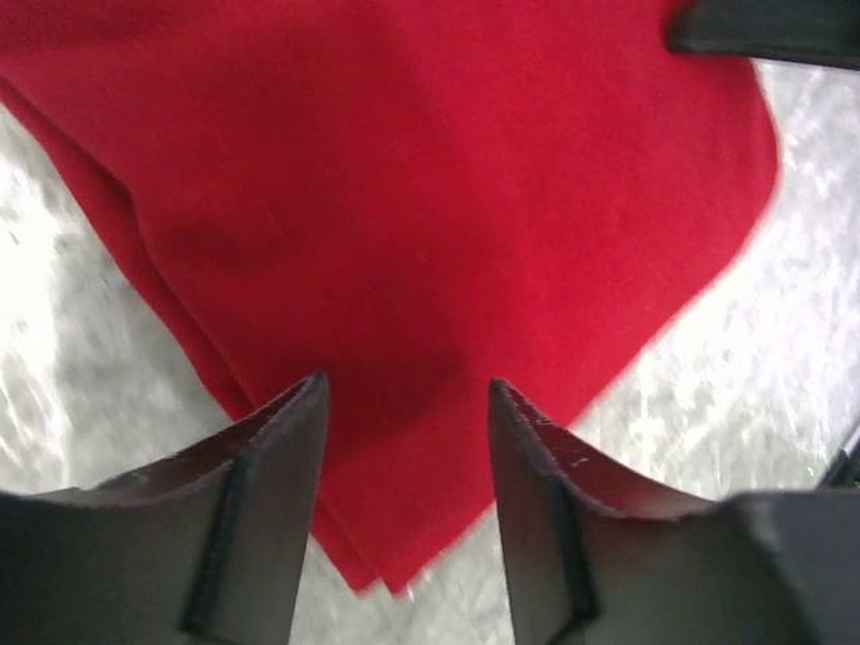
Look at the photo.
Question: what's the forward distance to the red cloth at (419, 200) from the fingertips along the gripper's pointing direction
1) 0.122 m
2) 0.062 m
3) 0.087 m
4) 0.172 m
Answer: 2) 0.062 m

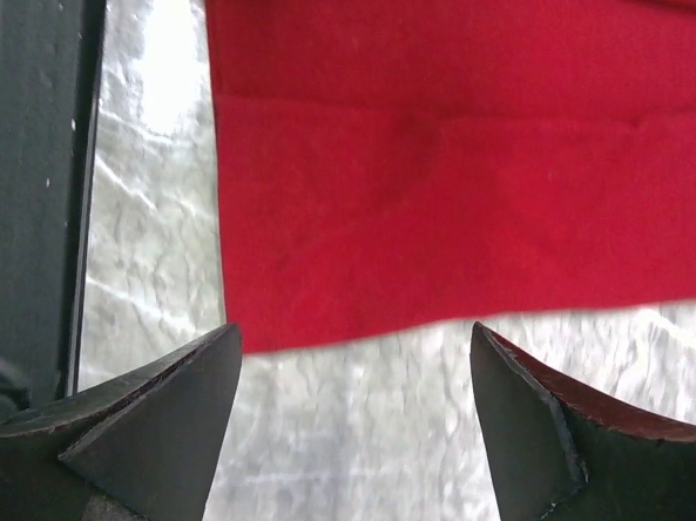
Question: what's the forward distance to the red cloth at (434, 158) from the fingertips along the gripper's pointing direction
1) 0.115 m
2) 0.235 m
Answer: 1) 0.115 m

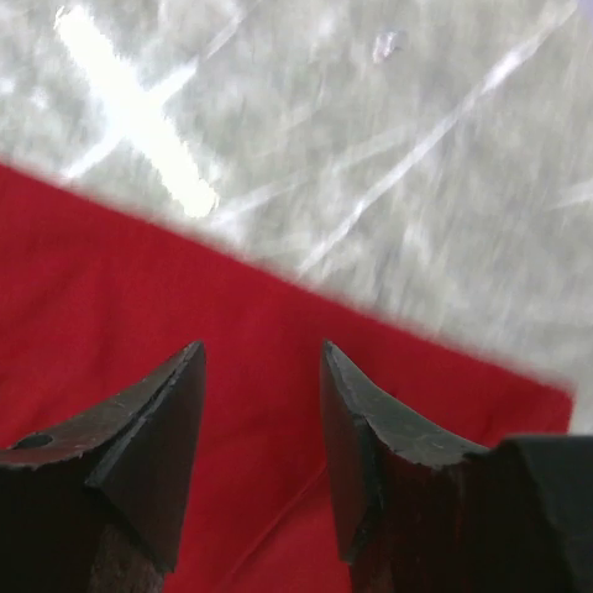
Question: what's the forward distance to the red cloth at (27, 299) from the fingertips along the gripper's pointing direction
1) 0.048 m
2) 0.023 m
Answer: 1) 0.048 m

